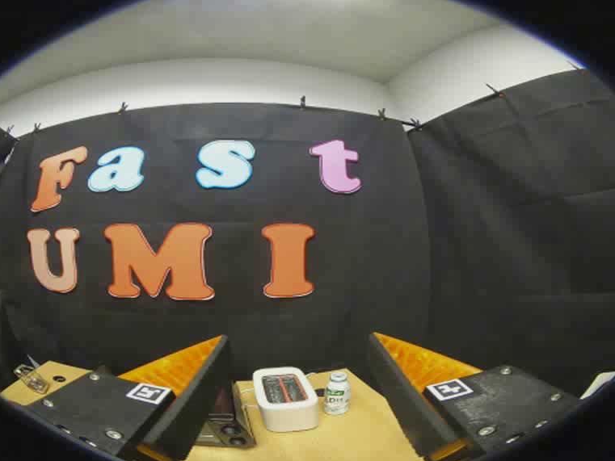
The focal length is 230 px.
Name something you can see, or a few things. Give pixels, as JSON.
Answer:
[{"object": "dark appliance", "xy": [225, 423]}, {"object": "counter", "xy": [357, 443]}, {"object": "white toaster", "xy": [285, 398]}, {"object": "small white bottle", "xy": [336, 393]}]

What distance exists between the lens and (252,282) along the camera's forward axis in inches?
27.08

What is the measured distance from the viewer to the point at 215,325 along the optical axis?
63.7 centimetres

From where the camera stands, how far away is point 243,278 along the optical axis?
68.1 cm

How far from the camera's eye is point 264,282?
69.8 cm

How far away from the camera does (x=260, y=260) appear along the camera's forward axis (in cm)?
69.9

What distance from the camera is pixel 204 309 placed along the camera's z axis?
633mm

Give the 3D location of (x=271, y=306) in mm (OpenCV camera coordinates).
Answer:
(-111, 246, 701)

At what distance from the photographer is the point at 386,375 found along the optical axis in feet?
0.322

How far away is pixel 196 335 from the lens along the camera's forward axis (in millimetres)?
613
